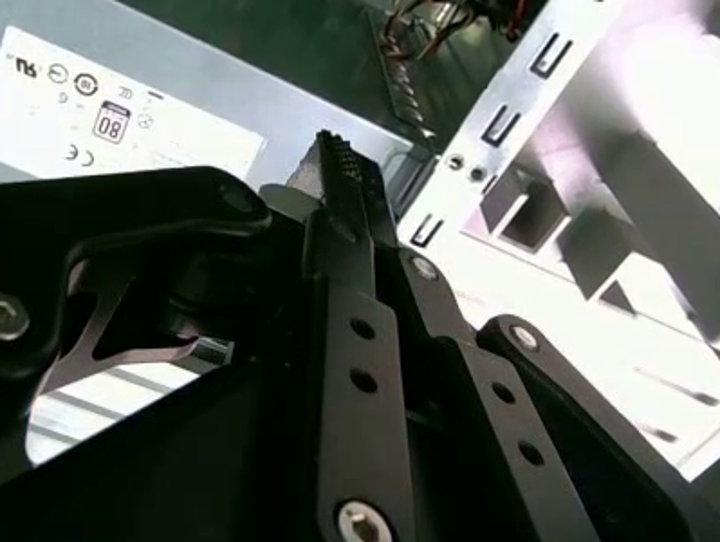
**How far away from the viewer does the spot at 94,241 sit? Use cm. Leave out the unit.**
9.1

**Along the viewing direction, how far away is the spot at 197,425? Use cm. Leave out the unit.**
8.0

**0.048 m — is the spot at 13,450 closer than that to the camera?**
no

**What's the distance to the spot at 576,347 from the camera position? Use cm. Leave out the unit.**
47.7

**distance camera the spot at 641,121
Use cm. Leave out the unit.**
38.0

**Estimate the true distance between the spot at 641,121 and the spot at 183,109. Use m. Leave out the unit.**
0.268

